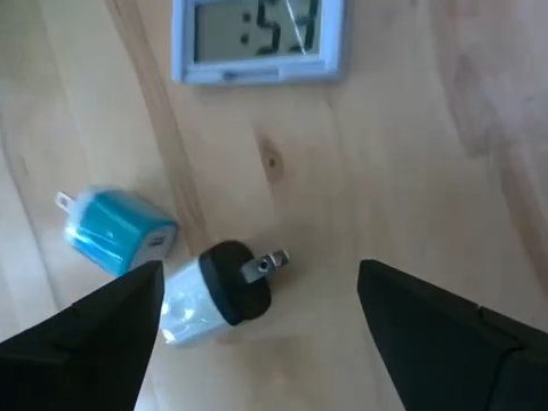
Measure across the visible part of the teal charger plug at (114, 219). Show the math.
True size ≈ 3.0 cm
Endpoints: (91, 259), (130, 194)
Size in the image = √((130 − 91)² + (259 − 194)²) = 76 px
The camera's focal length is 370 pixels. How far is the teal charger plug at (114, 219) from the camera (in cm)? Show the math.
Distance from the camera = focal length × true size ÷ size in the image = 370 × 3.0 ÷ 76 = 14.6 cm
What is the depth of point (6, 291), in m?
0.21
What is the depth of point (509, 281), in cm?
11.0
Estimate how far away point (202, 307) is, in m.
0.12
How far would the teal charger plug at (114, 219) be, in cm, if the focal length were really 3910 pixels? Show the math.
Distance from the camera = focal length × true size ÷ size in the image = 3910 × 3.0 ÷ 76 = 154.3 cm
